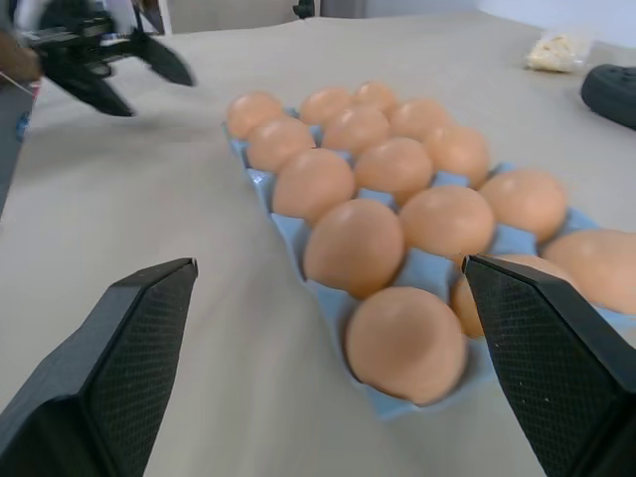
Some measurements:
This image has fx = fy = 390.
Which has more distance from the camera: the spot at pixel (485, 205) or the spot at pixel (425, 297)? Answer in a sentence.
The spot at pixel (485, 205) is further.
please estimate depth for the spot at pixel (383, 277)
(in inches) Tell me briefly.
Estimated at 6.4 inches.
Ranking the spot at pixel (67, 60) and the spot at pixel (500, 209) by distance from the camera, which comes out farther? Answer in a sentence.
The spot at pixel (67, 60) is further.
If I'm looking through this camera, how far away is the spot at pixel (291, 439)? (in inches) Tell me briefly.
Approximately 5.5 inches.
